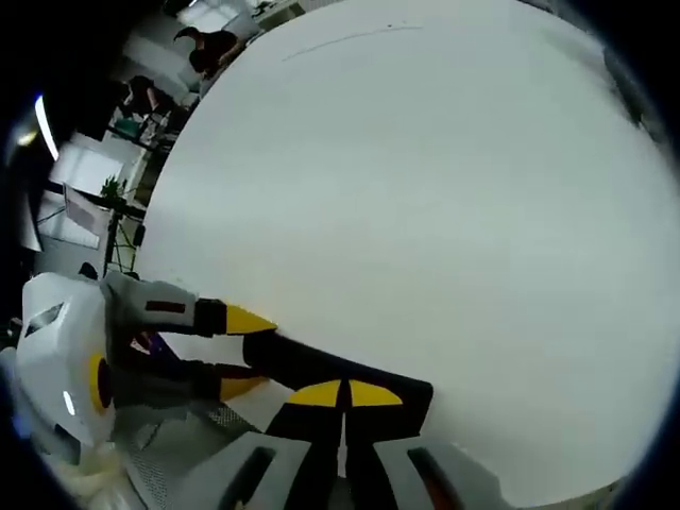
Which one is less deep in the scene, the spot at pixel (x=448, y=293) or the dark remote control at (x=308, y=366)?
spot at pixel (x=448, y=293)
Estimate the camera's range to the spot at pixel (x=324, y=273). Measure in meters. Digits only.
0.165
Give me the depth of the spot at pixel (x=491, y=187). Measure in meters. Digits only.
0.120
